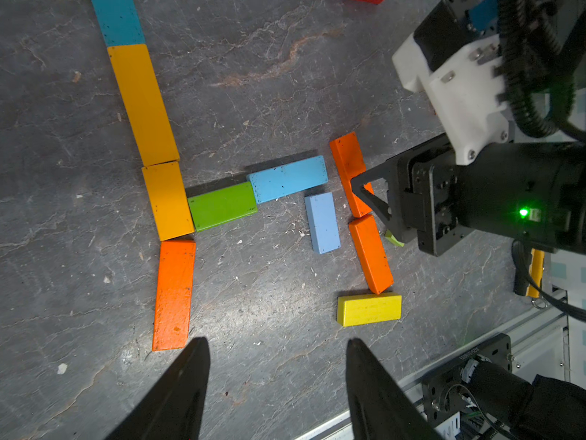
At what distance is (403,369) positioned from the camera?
0.35m

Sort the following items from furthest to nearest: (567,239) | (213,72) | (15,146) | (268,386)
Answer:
(268,386) → (213,72) → (15,146) → (567,239)

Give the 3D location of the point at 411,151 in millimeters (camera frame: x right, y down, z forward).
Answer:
(88, -49, 192)

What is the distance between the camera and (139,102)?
18.9cm

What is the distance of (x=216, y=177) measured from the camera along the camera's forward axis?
23.3 cm

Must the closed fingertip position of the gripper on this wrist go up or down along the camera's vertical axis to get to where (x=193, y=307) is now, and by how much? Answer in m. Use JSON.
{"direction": "down", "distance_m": 0.030}

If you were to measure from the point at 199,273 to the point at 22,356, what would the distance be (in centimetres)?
14.0

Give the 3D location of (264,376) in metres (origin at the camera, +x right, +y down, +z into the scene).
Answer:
(-0.032, 0.156, 0.265)

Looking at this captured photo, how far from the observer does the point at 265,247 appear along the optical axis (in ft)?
0.85

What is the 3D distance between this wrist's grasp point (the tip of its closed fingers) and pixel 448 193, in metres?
0.16

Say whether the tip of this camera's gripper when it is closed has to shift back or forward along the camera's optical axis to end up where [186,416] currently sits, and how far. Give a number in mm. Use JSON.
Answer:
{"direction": "back", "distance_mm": 19}

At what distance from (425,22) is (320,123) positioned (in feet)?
0.42

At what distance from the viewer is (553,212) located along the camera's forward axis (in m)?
0.14

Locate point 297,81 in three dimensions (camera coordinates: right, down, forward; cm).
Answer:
(0.4, -14.1, 26.5)

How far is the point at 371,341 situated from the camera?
1.075ft

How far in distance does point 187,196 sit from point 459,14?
23.1cm

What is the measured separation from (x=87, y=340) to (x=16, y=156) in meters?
0.15

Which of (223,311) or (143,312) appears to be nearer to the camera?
(143,312)

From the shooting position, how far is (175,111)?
0.702ft

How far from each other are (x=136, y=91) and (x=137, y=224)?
0.10m

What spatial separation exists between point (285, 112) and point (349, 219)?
13.8cm

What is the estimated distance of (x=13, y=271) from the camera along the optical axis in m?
0.17

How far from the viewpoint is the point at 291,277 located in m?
0.27

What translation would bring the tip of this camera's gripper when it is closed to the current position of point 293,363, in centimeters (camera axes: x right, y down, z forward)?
(0.7, 10.2, 18.3)

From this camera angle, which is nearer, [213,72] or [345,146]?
[213,72]

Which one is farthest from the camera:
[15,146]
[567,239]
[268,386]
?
[268,386]

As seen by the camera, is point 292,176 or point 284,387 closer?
point 292,176
